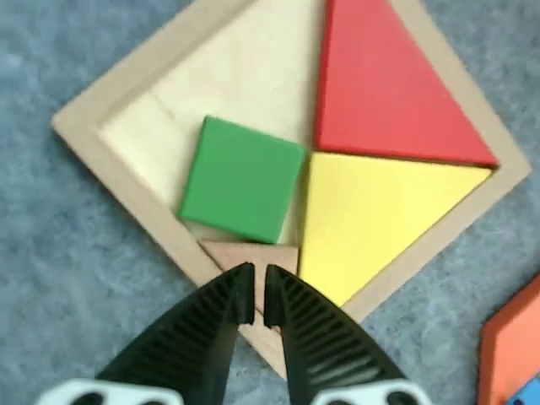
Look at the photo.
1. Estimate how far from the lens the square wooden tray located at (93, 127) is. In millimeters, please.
about 124mm
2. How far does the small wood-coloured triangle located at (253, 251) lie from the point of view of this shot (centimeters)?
about 13.8cm
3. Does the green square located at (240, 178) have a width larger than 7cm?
nope
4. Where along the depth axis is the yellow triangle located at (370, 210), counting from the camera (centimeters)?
about 13.9cm
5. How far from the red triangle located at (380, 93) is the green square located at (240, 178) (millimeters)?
about 58mm
